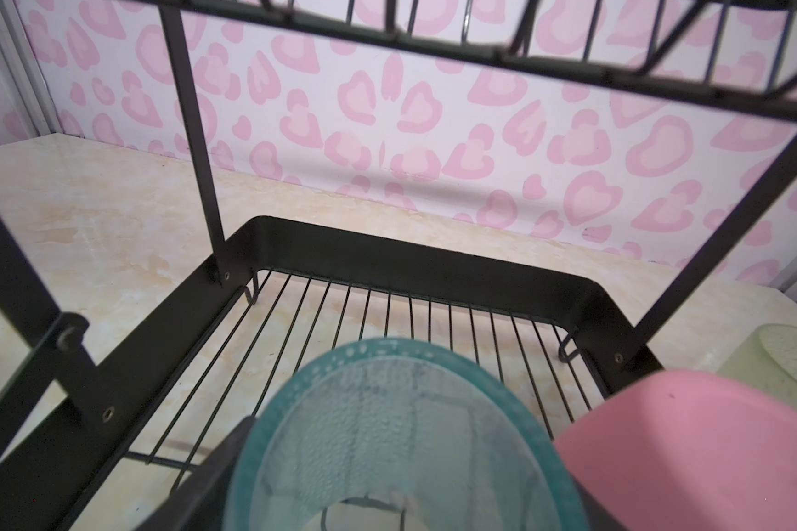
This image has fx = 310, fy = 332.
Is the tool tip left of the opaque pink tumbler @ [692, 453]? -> Yes.
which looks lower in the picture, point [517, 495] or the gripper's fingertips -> In the picture, point [517, 495] appears lower than the gripper's fingertips.
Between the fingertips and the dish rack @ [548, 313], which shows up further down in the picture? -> In the picture, the fingertips appear further down.
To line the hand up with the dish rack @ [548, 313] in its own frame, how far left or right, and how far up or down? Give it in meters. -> The alignment correction needed for the dish rack @ [548, 313] in the gripper's own frame is 0.15 meters to the right and 0.07 meters down.
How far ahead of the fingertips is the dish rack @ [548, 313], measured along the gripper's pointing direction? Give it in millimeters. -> Estimated 152 millimeters.
